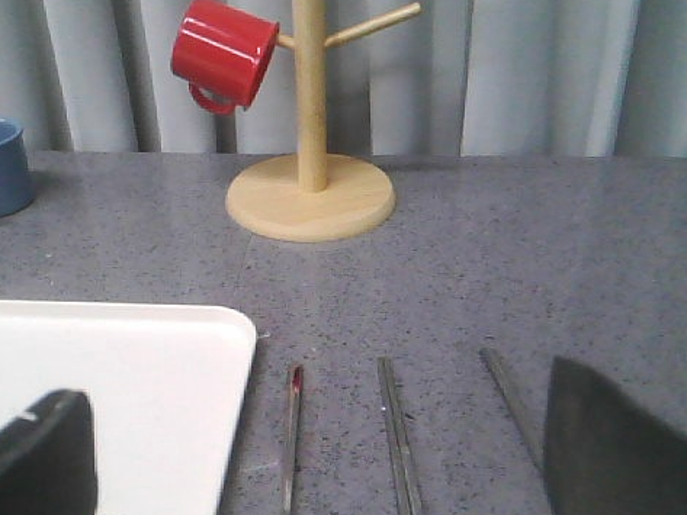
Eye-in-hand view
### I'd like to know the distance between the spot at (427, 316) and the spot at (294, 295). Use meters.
0.095 m

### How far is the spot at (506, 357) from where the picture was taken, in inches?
18.0 in

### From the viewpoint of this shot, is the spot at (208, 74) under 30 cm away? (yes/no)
no

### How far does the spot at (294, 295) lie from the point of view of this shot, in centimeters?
51.0 cm

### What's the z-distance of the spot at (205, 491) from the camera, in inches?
14.4 in

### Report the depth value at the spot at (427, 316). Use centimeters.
49.0 cm

